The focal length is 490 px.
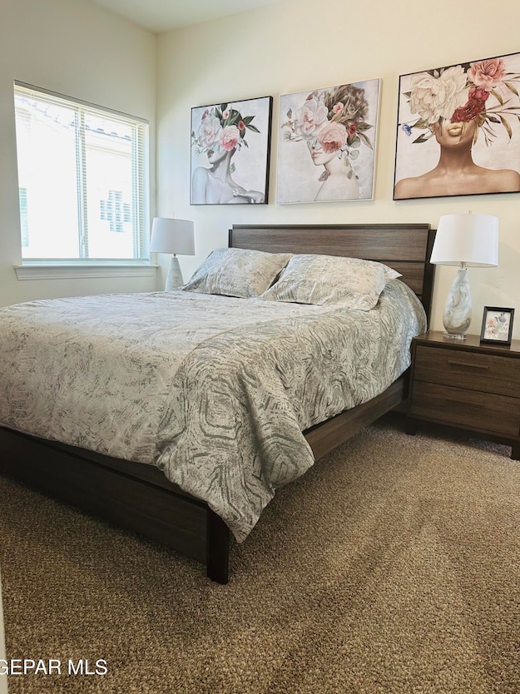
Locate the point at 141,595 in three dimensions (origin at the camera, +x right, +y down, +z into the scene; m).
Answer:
(-0.35, 0.73, 1.45)

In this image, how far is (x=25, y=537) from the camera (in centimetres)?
171

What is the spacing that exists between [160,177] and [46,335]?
282cm

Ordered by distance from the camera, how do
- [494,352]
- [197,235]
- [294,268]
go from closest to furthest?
[494,352]
[294,268]
[197,235]

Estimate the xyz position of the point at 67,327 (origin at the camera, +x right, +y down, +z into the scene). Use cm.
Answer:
(-74, -8, 188)

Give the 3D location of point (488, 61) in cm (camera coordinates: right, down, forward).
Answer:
(129, -161, 277)

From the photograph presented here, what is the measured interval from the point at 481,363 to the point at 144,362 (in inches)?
72.0

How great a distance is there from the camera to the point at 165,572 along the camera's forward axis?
61.0 inches

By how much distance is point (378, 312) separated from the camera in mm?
2606

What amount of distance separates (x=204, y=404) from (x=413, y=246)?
2177 millimetres

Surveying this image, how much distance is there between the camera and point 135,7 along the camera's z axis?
3.62 m

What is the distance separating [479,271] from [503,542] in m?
1.72

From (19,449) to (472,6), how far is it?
10.9ft

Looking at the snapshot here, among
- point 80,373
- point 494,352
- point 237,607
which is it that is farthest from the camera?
point 494,352

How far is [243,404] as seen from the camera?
1.49 metres

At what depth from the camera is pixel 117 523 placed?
5.69ft

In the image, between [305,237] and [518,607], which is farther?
[305,237]

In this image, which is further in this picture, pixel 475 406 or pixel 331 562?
pixel 475 406

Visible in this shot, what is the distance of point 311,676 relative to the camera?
3.89 feet

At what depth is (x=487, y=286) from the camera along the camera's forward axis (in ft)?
9.68

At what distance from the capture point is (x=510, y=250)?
285 centimetres

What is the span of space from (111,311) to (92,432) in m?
0.74
